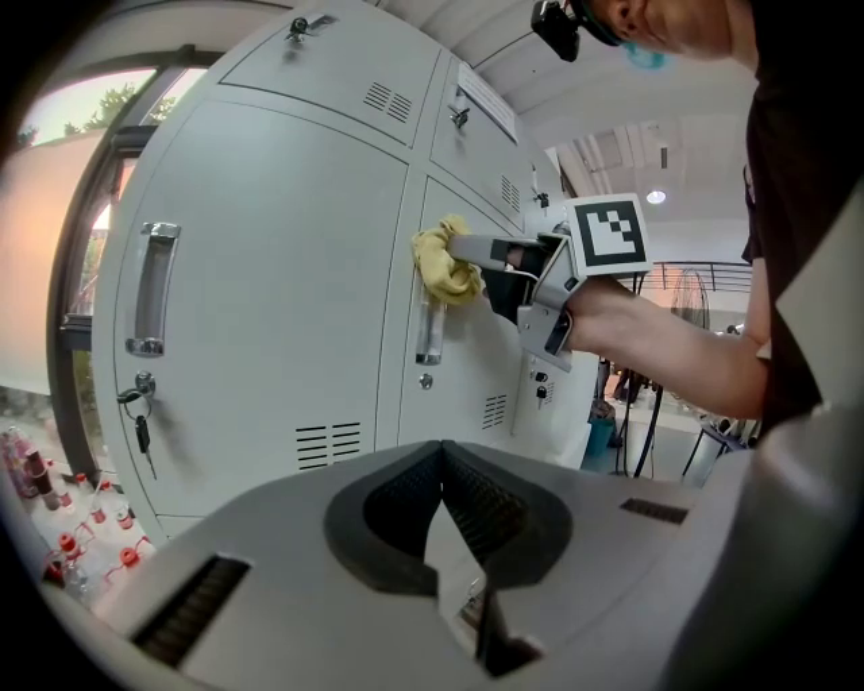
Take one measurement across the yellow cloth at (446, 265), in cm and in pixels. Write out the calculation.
Real size: about 8.7 cm
Edge pixels: (438, 228), (454, 303)
Apparent size = sqrt((454 - 438)^2 + (303 - 228)^2) = 77 px
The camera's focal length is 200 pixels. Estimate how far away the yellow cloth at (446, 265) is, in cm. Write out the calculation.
Depth = focal length * real size / apparent size = 200 * 8.7 / 77 = 22.6 cm
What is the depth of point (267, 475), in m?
0.147
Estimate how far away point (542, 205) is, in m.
0.415
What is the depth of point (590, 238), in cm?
12.5
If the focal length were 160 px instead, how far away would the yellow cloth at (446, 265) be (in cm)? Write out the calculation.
Depth = focal length * real size / apparent size = 160 * 8.7 / 77 = 18.1 cm
